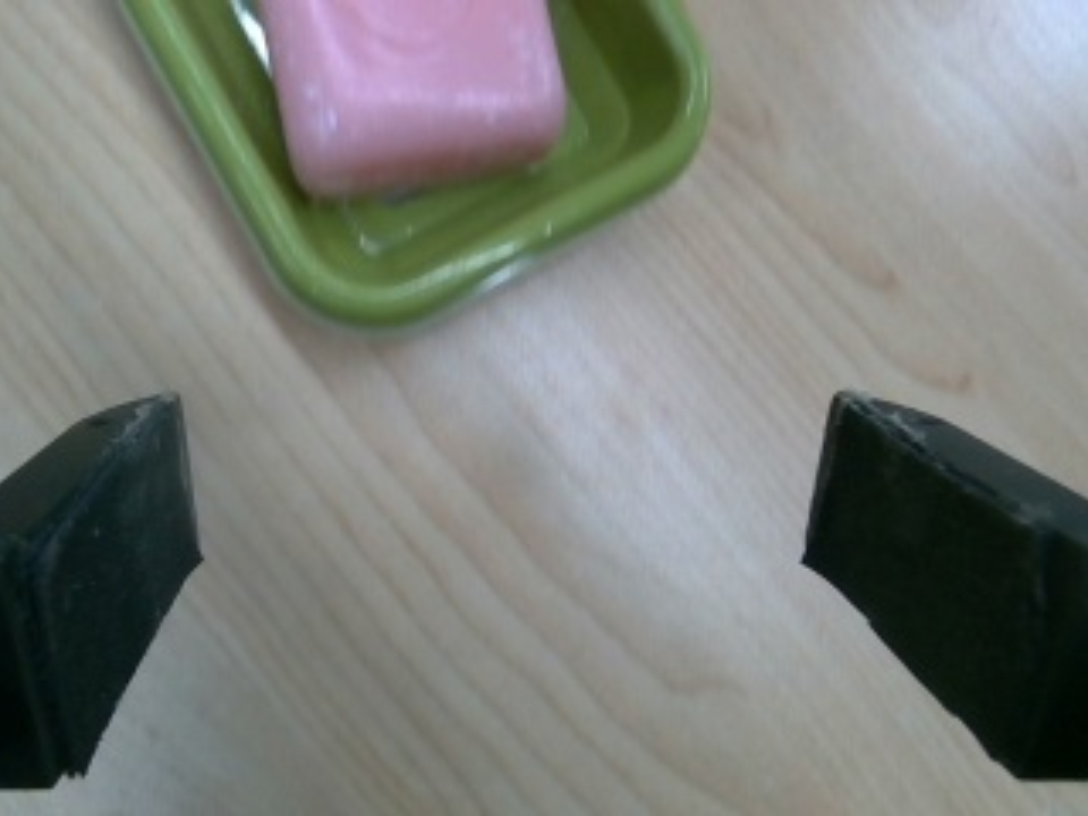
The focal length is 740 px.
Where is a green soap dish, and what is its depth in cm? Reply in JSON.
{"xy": [358, 273], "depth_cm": 13.8}
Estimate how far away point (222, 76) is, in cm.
14.0
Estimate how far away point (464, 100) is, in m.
0.136
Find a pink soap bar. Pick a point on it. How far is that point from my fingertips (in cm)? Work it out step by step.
Where the fingertips would meet: pixel (519, 450), depth: about 11.2 cm
Pink soap bar: pixel (419, 79), depth: about 13.5 cm
Ahead = object depth - fingertip depth = 13.5 - 11.2 = 2.3 cm
Right of the fingertips: about -1.6 cm
Down from the fingertips: about -6.6 cm
Straight-line distance = sqrt(ahead^2 + right^2 + down^2) = sqrt(2.3^2 + (-1.6)^2 + (-6.6)^2) = 7.2 cm
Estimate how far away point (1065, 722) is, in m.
0.063
